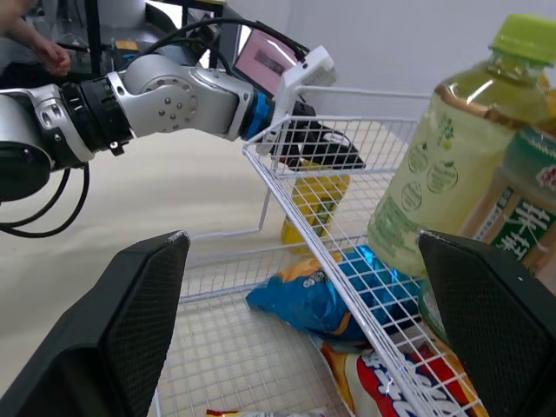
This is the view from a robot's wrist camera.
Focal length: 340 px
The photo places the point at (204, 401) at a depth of 265 millimetres.
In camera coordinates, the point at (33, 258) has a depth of 338 millimetres.
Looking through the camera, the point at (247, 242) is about 420 millimetres away.
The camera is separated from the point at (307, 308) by 251 millimetres.
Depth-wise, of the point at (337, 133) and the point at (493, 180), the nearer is the point at (493, 180).
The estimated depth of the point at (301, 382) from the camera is 295 millimetres.
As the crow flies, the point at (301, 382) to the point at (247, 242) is 177 millimetres.
